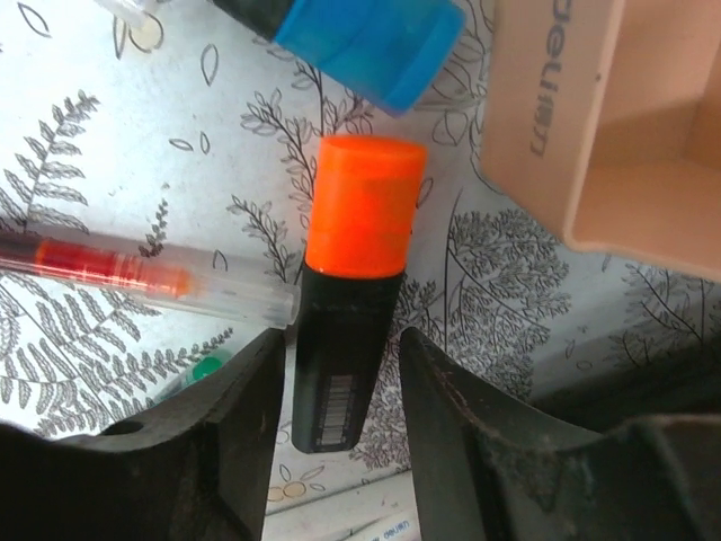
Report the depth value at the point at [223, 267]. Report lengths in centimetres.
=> About 13.4 cm
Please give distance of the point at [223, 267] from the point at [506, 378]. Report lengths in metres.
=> About 0.109 m
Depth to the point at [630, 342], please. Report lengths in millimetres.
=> About 182 mm
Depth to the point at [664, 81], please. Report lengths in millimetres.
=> About 129 mm
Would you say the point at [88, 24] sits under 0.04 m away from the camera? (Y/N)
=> N
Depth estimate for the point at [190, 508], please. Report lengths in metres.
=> About 0.060 m
